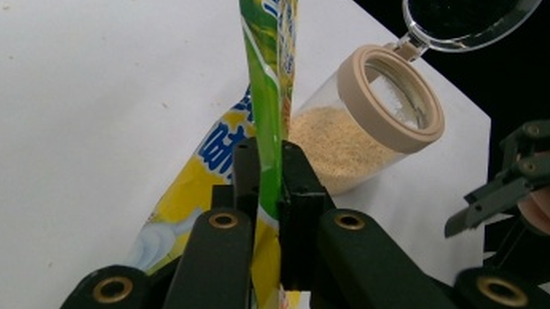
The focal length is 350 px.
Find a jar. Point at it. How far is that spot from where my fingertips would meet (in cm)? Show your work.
Where the fingertips would meet: at (260, 182), depth ≈ 11.2 cm
Jar: at (367, 121), depth ≈ 21.5 cm
Ahead = object depth - fingertip depth = 21.5 - 11.2 = 10.3 cm
Right of the fingertips ≈ 7.6 cm
Down from the fingertips ≈ -3.2 cm
Distance = √(ahead² + right² + down²) = √(10.3² + 7.6² + (-3.2)²) = 13.2 cm
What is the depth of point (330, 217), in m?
0.076
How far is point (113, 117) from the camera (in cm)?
23.5
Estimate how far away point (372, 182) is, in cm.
31.6
